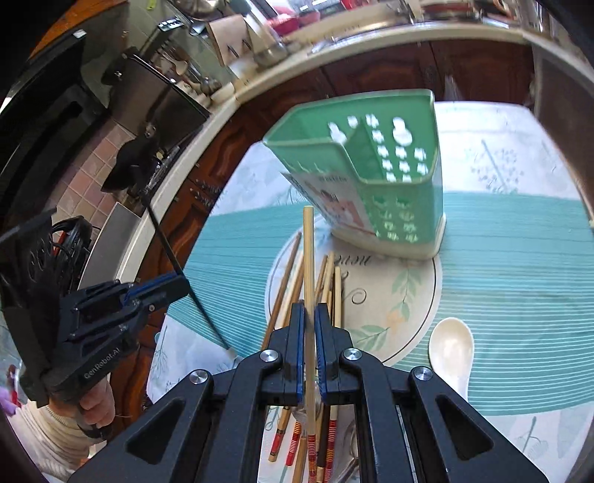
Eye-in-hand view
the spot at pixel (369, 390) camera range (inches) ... 2.4
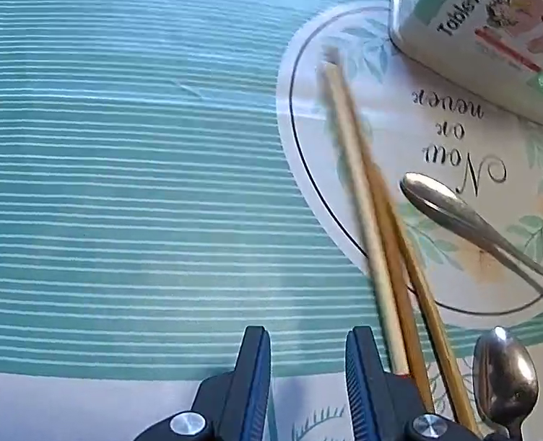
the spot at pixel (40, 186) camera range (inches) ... 6.1
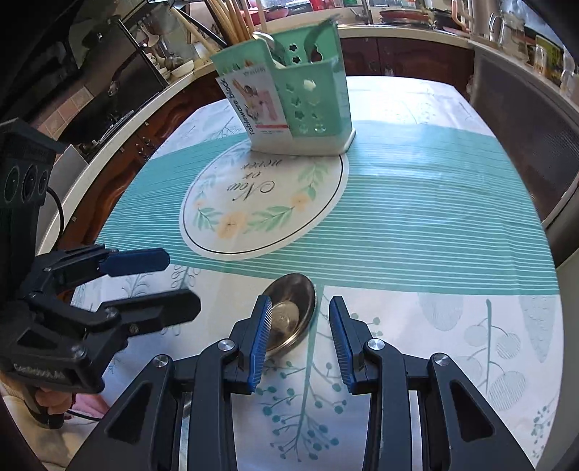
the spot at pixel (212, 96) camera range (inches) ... 28.8
